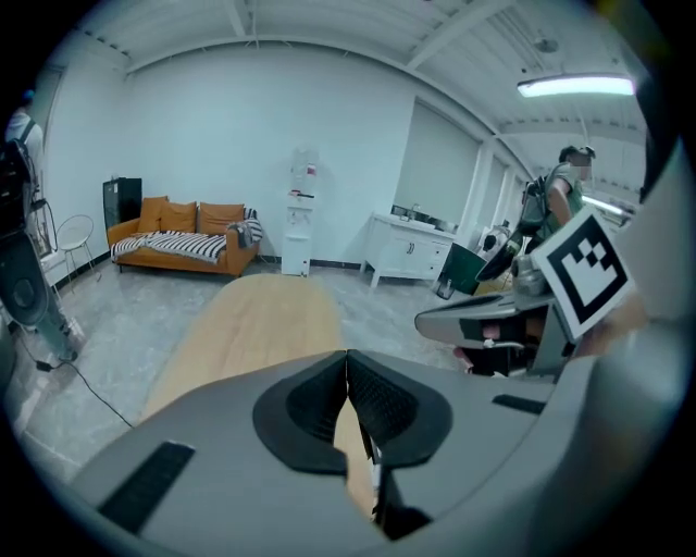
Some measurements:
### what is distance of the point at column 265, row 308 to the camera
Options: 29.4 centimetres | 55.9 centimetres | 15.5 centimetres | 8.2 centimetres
55.9 centimetres

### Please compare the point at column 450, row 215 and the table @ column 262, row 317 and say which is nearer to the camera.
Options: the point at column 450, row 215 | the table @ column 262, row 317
the table @ column 262, row 317

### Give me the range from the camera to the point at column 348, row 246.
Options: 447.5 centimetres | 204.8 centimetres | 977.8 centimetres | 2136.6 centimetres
204.8 centimetres

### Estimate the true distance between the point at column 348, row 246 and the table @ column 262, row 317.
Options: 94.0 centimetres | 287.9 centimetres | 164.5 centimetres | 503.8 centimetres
164.5 centimetres

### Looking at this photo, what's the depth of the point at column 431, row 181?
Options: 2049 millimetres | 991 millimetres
2049 millimetres

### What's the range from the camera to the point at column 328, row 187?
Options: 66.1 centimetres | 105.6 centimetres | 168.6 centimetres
168.6 centimetres

